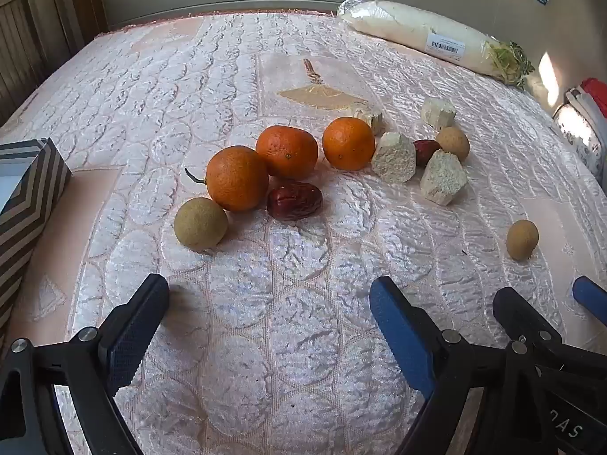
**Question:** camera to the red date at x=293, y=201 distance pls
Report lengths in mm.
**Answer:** 127 mm

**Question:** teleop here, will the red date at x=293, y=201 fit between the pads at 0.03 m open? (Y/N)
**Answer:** Y

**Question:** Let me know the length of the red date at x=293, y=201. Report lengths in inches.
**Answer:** 1.1 in

